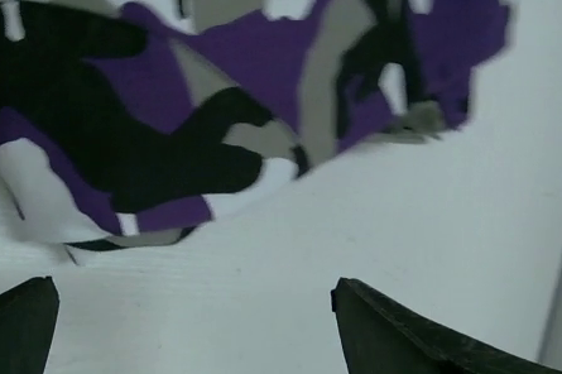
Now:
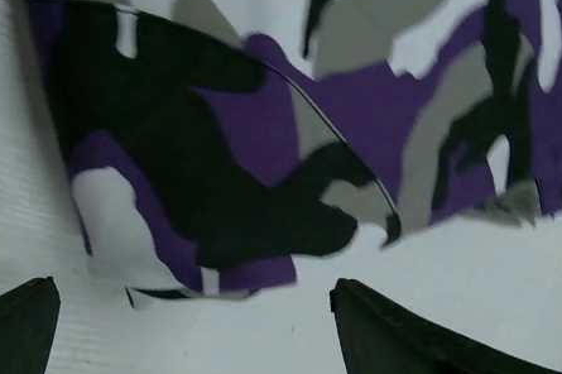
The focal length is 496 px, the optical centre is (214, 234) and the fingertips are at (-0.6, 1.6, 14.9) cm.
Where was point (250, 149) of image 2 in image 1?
[145, 104]
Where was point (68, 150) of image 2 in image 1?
out of view
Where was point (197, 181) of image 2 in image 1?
[102, 139]
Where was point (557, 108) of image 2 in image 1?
[436, 28]
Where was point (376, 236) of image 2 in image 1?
[286, 169]
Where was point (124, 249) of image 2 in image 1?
[49, 208]
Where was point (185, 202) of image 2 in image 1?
[94, 159]
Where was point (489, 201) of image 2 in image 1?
[393, 124]
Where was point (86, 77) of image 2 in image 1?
out of view
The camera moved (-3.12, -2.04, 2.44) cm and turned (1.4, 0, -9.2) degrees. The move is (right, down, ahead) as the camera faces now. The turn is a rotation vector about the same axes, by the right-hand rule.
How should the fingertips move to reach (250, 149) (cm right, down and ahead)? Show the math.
In image 1: (145, 104)
Lens distortion: small
Corrected for the turn = (145, 104) rotated by (-1.4, 0, 9.2) degrees = (166, 108)
Shift in x = 166 - 250 = -84 px
Pixels from centre = 166 - 214 = -48 px
Depth = (focal length × move right - pixels from centre × move ahead) / shift = (496 × (-3.12) - (-48) × 2.44) / (-84) = (-1547.52 - (-117.12)) / (-84) = -1430.4 / (-84) = 17.0 cm
Right of the camera = (x - centre x) × depth / focal length = (250 - 214) × 17.0 / 496 = 1.2 cm
Down from the camera = (y - centre y) × depth / focal length = (149 - 234) × 17.0 / 496 = -2.9 cm
Offset = (right, down, depth) - fingertips = (1.2, -2.9, 17.0) - (-0.6, 1.6, 14.9) = (1.8, -4.5, 2.1) cm
Between the fingers? no
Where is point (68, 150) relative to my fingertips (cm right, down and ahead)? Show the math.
In image 1: out of view, so can't triangulate
Depth ≈ 15.6 cm
Right of the camera = (x - centre x) × depth / focal length = (68 - 214) × 15.6 / 496 = -4.6 cm
Down from the camera = (y - centre y) × depth / focal length = (150 - 234) × 15.6 / 496 = -2.6 cm
Offset = (right, down, depth) - fingertips = (-4.6, -2.6, 15.6) - (-0.6, 1.6, 14.9) = (-4.0, -4.2, 0.7) cm
Between the fingers? no
